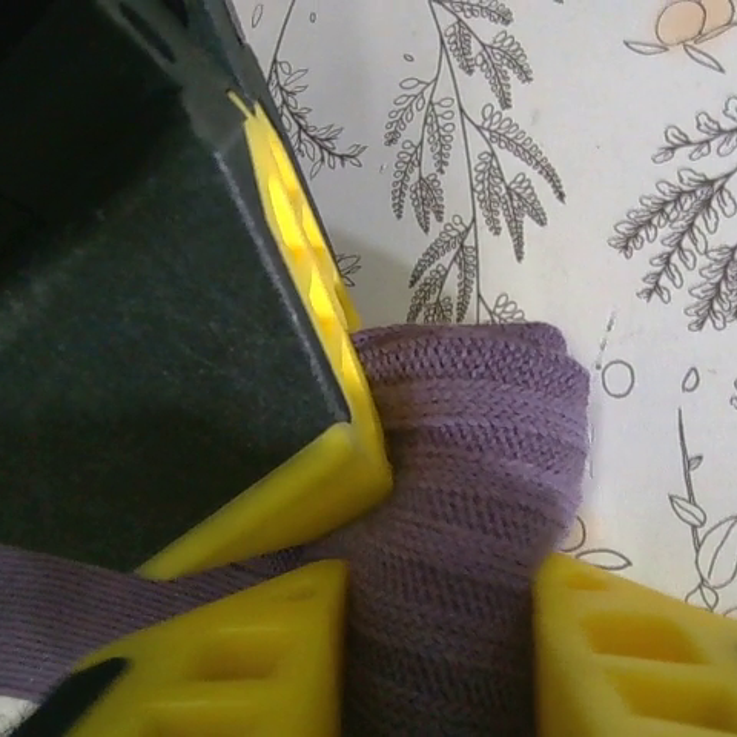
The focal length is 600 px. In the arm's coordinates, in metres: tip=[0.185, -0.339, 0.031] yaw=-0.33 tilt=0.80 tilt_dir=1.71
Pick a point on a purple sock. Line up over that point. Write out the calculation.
Purple sock: pixel (464, 461)
Going straight down, the gripper lands at: (434, 588)
Error right in the picture ≈ 0.009 m
Error up in the picture ≈ 0.019 m
Picture right, in the arm's axes = (cos(yaw), sin(yaw)) = (cos(-0.33), sin(-0.33)) = (0.946, -0.324)
Picture up, in the arm's axes = (-sin(yaw), cos(yaw)) = (0.324, 0.946)
Move = error right · picture right + error up · picture up = 0.009 · (0.946, -0.324) + 0.019 · (0.324, 0.946) = (0.015, 0.015) m
Target = tip + move = (0.185, -0.339) + (0.015, 0.015) = (0.200, -0.324) m
Length of the move = √(0.015² + 0.015²) = 0.021 m
Lined up to begin with (within 0.02 m)? 0.021 ≥ 0.02, so no
